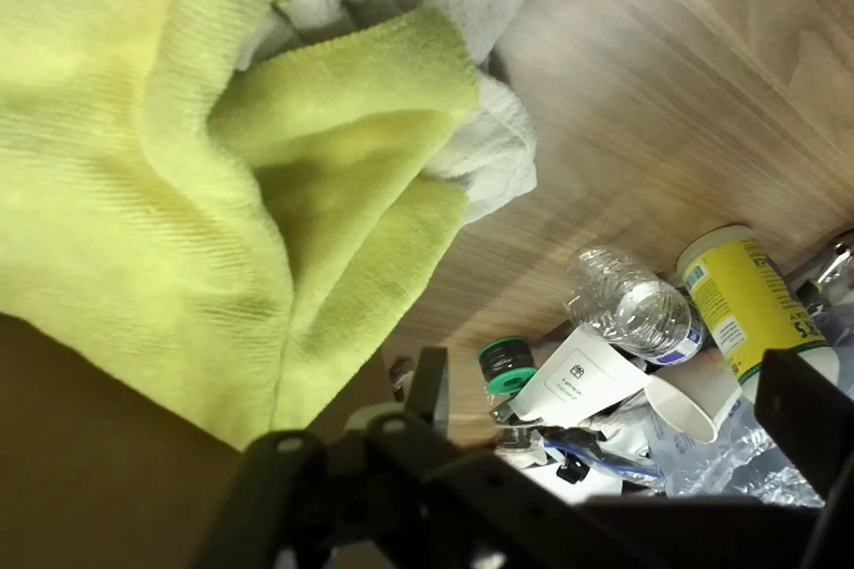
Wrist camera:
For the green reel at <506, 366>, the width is 0.045 m.
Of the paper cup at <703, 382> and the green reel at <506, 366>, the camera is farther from the paper cup.
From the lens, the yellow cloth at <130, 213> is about 0.164 m away.
